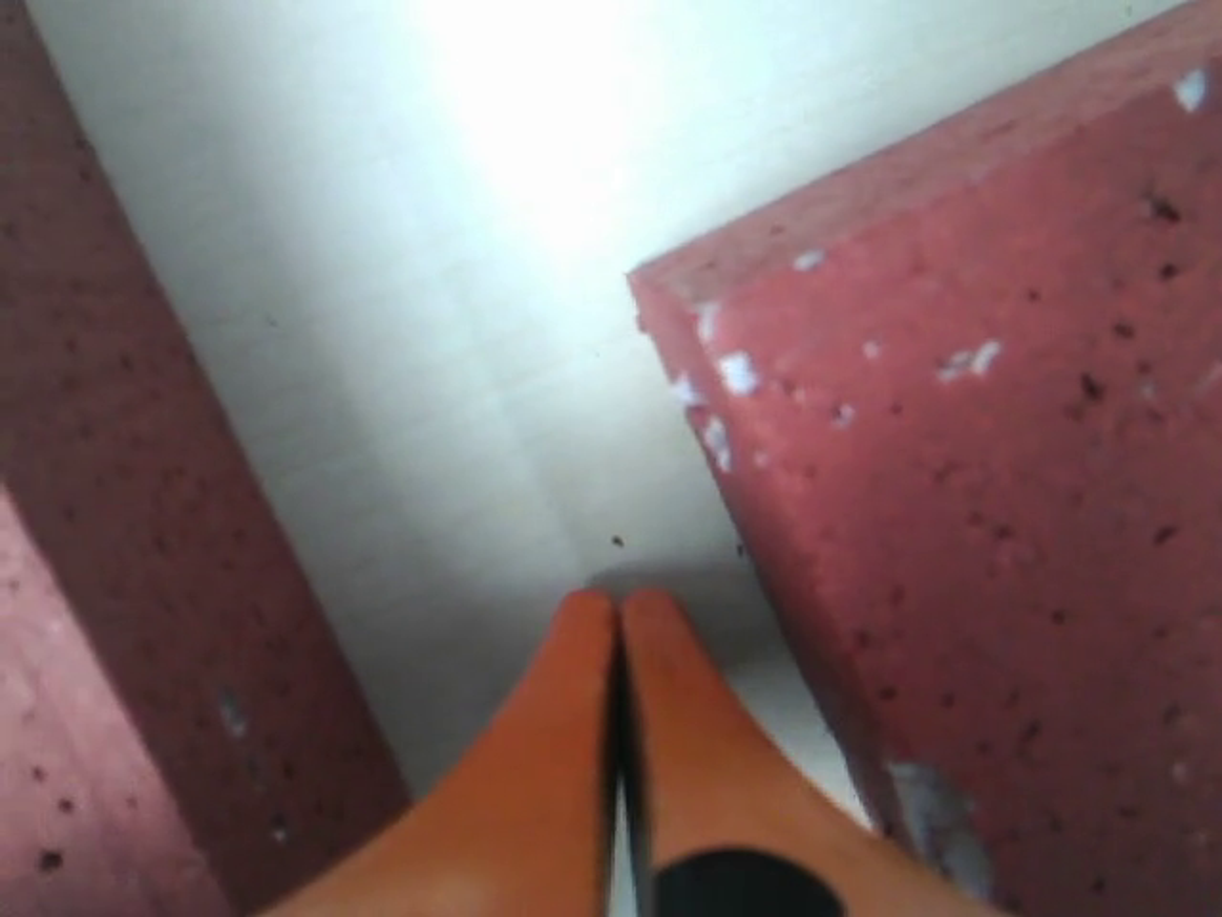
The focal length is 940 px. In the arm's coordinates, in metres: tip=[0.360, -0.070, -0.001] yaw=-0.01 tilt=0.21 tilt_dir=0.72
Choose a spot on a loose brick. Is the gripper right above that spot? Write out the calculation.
Loose brick: pixel (974, 480)
Going straight down, the gripper lands at: (611, 636)
Offset right in the image ≈ 0.025 m
Offset up in the image ≈ 0.033 m
Image right, in the arm's axes = (cos(yaw), sin(yaw)) = (cos(-0.01), sin(-0.01)) = (1.000, -0.010)
Image up, in the arm's axes = (-sin(yaw), cos(yaw)) = (0.010, 1.000)
Move = offset right * image right + offset up * image up = 0.025 * (1.000, -0.010) + 0.033 * (0.010, 1.000) = (0.025, 0.033) m
Goal = tip + move = (0.360, -0.070) + (0.025, 0.033) = (0.385, -0.037) m
Length of the move = sqrt(0.025^2 + 0.033^2) = 0.041 m
Lined up (within 0.02 m)? 0.041 >= 0.02, so no
